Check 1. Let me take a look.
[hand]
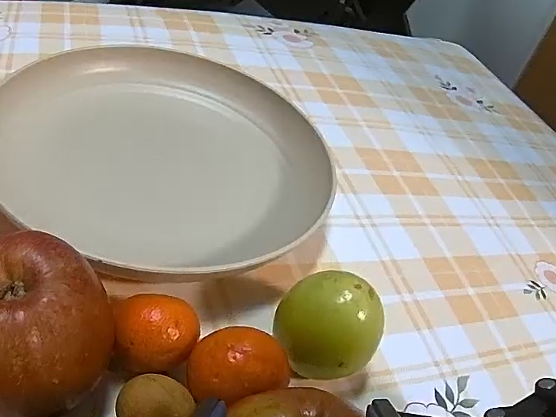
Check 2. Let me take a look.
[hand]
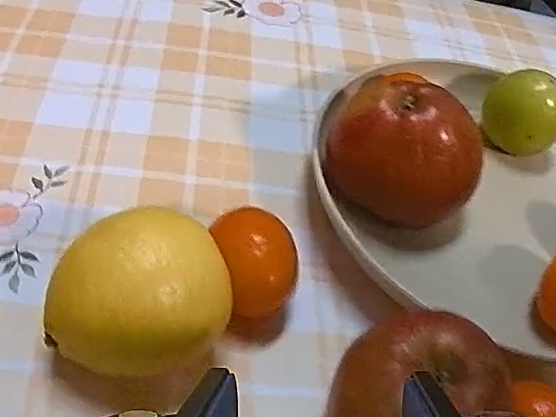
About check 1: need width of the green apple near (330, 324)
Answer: around 1.8 inches
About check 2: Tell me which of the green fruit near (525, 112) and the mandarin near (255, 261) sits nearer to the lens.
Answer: the mandarin
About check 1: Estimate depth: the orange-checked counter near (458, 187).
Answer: around 15.8 inches
